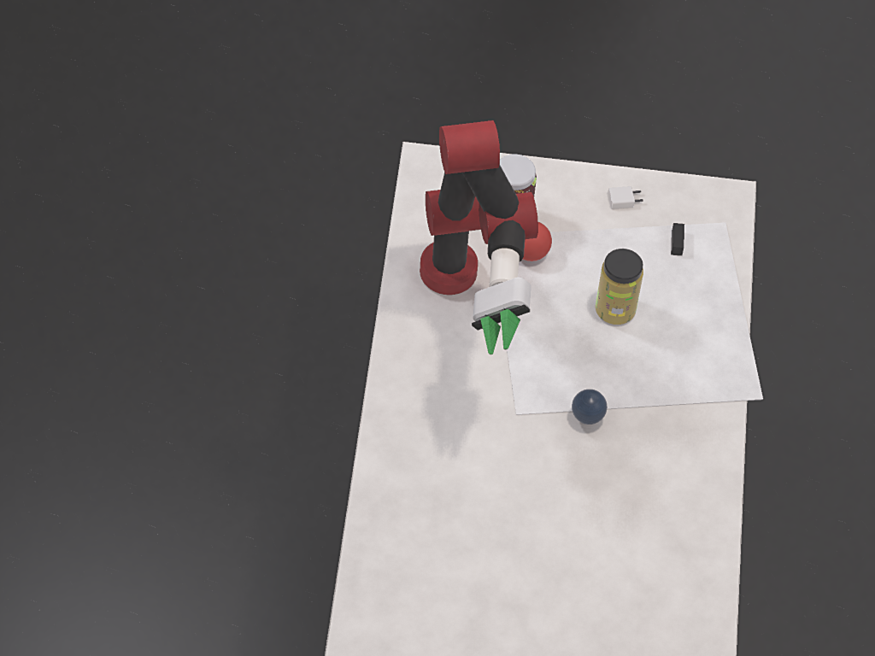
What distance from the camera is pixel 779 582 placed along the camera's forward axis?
4391 millimetres

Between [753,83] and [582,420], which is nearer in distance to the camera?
[582,420]

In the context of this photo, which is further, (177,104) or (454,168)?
(177,104)

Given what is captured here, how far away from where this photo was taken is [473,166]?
3.559m

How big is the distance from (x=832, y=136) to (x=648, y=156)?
1.311 ft

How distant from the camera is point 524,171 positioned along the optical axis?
3.909 m

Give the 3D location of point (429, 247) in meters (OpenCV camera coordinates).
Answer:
(-0.013, -0.134, 3.940)

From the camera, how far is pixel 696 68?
509.3cm

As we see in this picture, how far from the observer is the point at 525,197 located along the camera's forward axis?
366.9 centimetres

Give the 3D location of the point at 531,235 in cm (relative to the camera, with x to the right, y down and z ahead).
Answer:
(14.5, -14.3, 367.7)

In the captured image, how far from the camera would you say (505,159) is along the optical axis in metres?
3.922

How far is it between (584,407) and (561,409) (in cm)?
6.4

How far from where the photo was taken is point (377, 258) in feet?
15.654

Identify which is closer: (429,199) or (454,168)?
(454,168)

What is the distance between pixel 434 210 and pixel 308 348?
3.050ft

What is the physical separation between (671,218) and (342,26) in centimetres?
131.7

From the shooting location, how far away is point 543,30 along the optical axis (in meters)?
5.137
